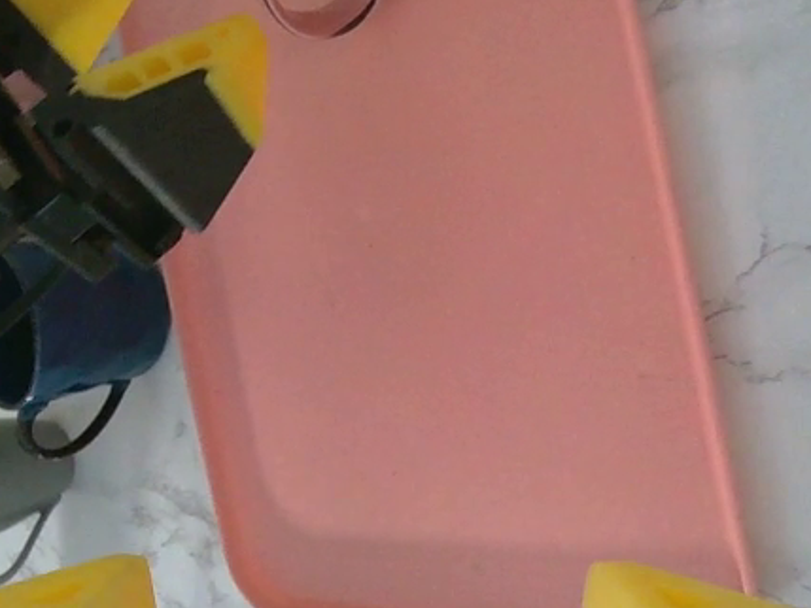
Were the photo reflected across its vertical midline, where would the dark blue mug end up, left or right?
[A] right
[B] left
Answer:
[A] right
Swiping the dark blue mug away from the gripper: left or right, from the camera's view?
[A] right
[B] left
Answer:
[B] left
